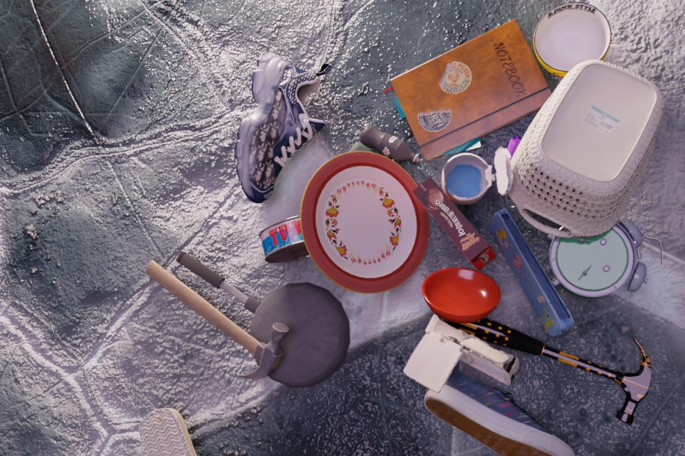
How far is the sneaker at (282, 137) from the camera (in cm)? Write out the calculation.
Edge pixels: (296, 66), (262, 202)
Real span across the view ≈ 24.5 cm
Span in the image = √((296 − 262)² + (202 − 66)²) = 140 px
Focal length ≈ 690 px
Distance = focal length × real span ÷ span in the image = 690 × 24.5 ÷ 140 = 120.8 cm
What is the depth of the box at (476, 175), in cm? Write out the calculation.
Edge pixels: (441, 173), (509, 173)
Real span across the view ≈ 10.6 cm
Span in the image = 509 − 441 = 68 px
Distance = focal length × real span ÷ span in the image = 690 × 10.6 ÷ 68 = 107.6 cm
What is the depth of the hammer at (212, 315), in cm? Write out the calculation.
Edge pixels: (146, 268), (285, 336)
Real span across the view ≈ 26.6 cm
Span in the image = √((285 − 146)² + (336 − 268)²) = 155 px
Distance = focal length × real span ÷ span in the image = 690 × 26.6 ÷ 155 = 118.4 cm
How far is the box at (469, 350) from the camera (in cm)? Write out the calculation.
Edge pixels: (421, 338), (509, 385)
Real span across the view ≈ 14.6 cm
Span in the image = √((509 − 421)² + (385 − 338)²) = 100 px
Distance = focal length × real span ÷ span in the image = 690 × 14.6 ÷ 100 = 100.7 cm
